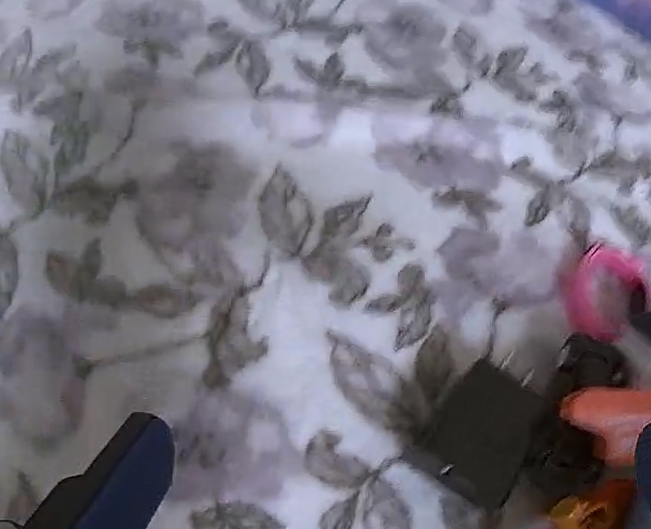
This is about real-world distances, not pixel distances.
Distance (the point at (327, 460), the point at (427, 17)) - 29.8 cm.
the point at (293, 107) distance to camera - 28.9 cm.
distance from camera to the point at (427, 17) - 35.9 cm.
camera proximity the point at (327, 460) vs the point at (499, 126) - The point at (327, 460).
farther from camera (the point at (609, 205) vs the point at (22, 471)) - The point at (609, 205).
